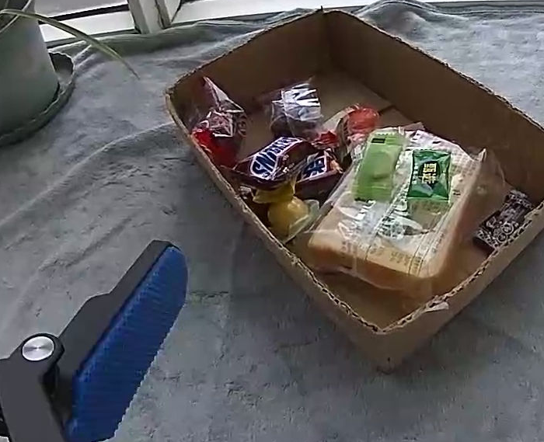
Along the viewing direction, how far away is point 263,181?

Approximately 29.4 centimeters.

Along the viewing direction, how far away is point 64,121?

Approximately 46.0 centimeters.

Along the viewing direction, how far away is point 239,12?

Approximately 49.8 centimeters.

